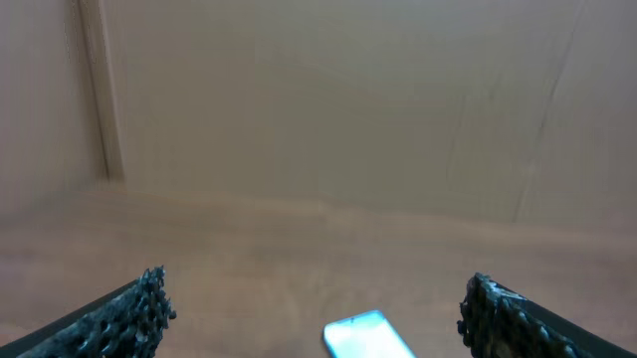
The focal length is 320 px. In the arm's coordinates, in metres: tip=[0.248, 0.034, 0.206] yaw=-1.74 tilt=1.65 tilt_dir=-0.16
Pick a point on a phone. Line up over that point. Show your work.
Phone: at (361, 336)
Where the gripper would land: below the image
Gap right in the image ≈ 0.063 m
Gap up in the image ≈ 0.181 m
Image right, in the arm's axes = (cos(yaw), sin(yaw)) = (cos(-1.74), sin(-1.74)) = (-0.168, -0.986)
Image up, in the arm's axes = (-sin(yaw), cos(yaw)) = (0.986, -0.168)
Move = gap right * image right + gap up * image up = 0.063 * (-0.168, -0.986) + 0.181 * (0.986, -0.168) = (0.168, -0.093) m
New position = tip + move = (0.248, 0.034) + (0.168, -0.093) = (0.416, -0.059) m
Length of the move = sqrt(0.168^2 + (-0.093)^2) = 0.192 m
Lined up to begin with (within 0.02 m)? 0.192 >= 0.02, so no
